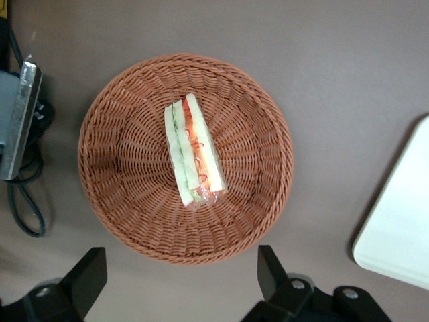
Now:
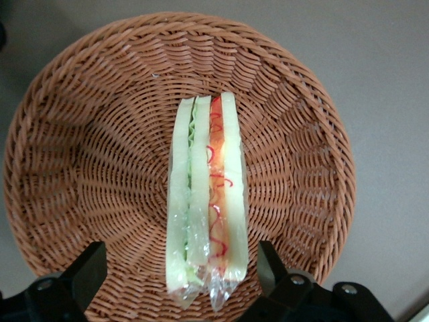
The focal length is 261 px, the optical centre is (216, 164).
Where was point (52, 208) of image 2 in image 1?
[115, 200]
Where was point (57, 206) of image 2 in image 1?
[117, 198]
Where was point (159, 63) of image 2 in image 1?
[145, 91]
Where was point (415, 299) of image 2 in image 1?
[372, 184]
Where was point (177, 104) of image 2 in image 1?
[163, 112]
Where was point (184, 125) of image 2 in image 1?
[170, 122]
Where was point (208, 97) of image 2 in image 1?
[180, 101]
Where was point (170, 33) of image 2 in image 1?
[143, 74]
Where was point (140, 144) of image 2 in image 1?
[151, 144]
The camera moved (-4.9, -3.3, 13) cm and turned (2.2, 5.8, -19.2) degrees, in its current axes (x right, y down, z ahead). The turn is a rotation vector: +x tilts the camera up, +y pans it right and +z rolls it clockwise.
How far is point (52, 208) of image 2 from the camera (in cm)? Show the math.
Same point in image 1: (115, 200)
Lens distortion: small
Corrected for the turn = (115, 200) rotated by (-2.2, -5.8, 19.2) degrees = (75, 170)
Disparity in y = 170 - 208 = -38 px
Pixels from centre = 170 - 164 = 6 px
Depth = (focal length * move down - pixels from centre * move ahead) / disparity = (261 * (-3.3) - 6 * 13) / (-38) = (-861.3 - 78) / (-38) = -939.3 / (-38) = 24.7 cm
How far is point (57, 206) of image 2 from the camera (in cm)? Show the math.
Same point in image 1: (117, 198)
Lens distortion: small
Corrected for the turn = (117, 198) rotated by (-2.2, -5.8, 19.2) degrees = (78, 169)
Disparity in y = 169 - 206 = -37 px
Pixels from centre = 169 - 164 = 5 px
Depth = (focal length * move down - pixels from centre * move ahead) / disparity = (261 * (-3.3) - 5 * 13) / (-37) = (-861.3 - 65) / (-37) = -926.3 / (-37) = 25.0 cm
